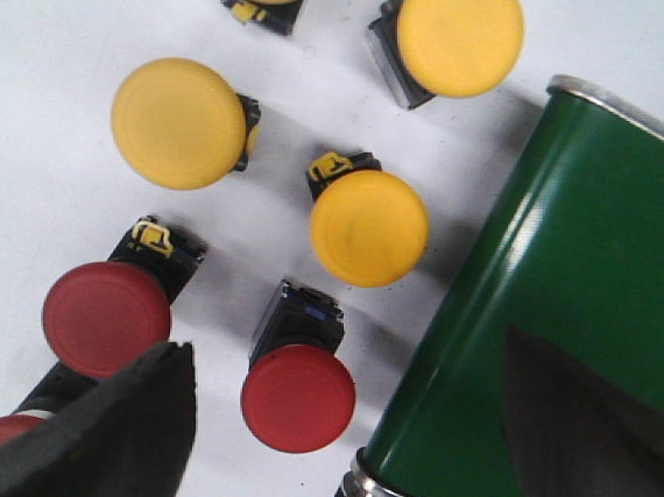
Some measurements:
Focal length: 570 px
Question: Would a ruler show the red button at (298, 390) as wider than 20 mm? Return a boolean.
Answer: True

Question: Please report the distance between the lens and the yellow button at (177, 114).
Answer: 167 mm.

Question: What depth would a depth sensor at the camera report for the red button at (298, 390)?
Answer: 189 mm.

